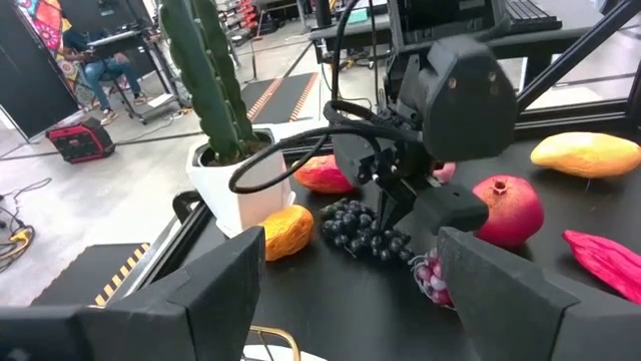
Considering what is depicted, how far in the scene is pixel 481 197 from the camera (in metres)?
0.361

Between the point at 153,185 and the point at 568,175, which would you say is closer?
the point at 568,175

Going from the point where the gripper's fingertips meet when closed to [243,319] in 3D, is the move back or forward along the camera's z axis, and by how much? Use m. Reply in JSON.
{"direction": "back", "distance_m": 0.024}

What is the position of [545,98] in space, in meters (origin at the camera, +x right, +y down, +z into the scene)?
(0.439, -0.167, 0.635)

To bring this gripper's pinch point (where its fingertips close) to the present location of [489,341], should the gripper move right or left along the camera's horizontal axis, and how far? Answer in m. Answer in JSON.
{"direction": "right", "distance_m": 0.031}

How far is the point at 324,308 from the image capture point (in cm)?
36.8

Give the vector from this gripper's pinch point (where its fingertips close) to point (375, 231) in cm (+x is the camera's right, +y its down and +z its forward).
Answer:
(5.4, 4.0, 29.6)

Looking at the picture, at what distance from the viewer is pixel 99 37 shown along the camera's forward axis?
10.588 feet

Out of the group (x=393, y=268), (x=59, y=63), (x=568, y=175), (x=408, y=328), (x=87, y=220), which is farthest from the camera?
(x=59, y=63)

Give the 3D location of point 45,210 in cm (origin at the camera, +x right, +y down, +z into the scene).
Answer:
(-214.7, 20.6, 248.1)

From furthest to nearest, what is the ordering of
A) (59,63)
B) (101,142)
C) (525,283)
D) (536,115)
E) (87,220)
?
(59,63), (101,142), (87,220), (536,115), (525,283)

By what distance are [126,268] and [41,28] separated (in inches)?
139.07

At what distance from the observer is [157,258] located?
0.480 meters

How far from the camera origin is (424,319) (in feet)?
1.087

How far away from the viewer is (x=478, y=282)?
0.271 ft

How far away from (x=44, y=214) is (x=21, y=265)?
0.595 m

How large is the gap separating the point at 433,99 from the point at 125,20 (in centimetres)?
406.4

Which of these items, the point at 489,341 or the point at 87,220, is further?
the point at 87,220

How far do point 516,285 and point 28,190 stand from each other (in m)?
3.852

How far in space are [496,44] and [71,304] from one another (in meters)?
2.114

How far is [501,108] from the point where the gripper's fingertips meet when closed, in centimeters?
15.1

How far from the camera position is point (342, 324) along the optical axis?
1.138 feet

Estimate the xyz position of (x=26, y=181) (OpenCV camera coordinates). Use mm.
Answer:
(-2785, -23, 3014)

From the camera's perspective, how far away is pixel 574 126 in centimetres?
53.7

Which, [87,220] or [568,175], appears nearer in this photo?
[568,175]

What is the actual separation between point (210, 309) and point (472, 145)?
0.194m

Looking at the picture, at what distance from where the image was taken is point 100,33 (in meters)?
3.224
